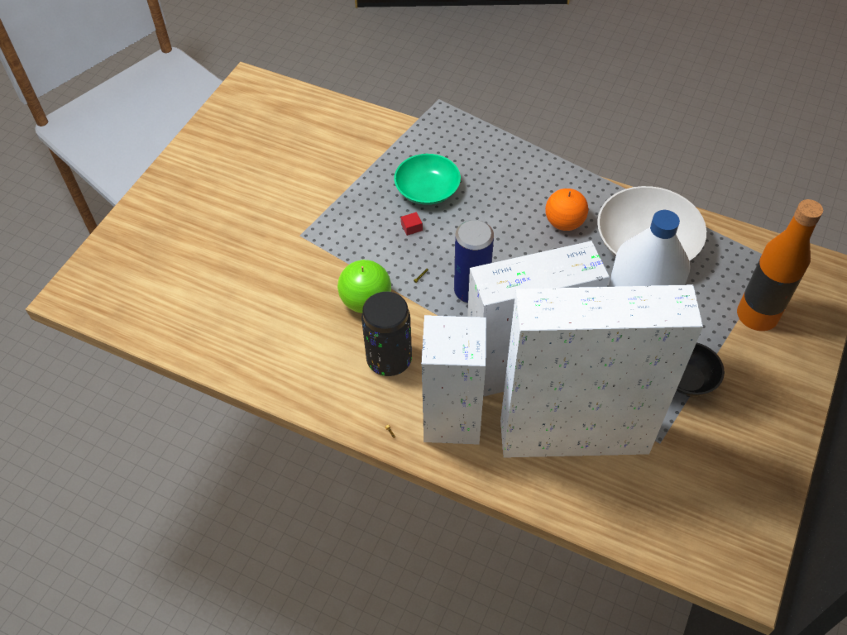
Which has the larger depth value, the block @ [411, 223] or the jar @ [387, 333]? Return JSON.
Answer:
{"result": "block"}
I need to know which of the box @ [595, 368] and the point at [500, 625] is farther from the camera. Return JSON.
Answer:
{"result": "point at [500, 625]"}
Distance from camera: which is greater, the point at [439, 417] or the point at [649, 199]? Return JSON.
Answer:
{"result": "point at [649, 199]"}
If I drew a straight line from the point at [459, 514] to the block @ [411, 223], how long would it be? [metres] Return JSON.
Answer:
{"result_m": 0.97}
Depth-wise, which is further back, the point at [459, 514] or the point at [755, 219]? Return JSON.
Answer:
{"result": "point at [755, 219]"}
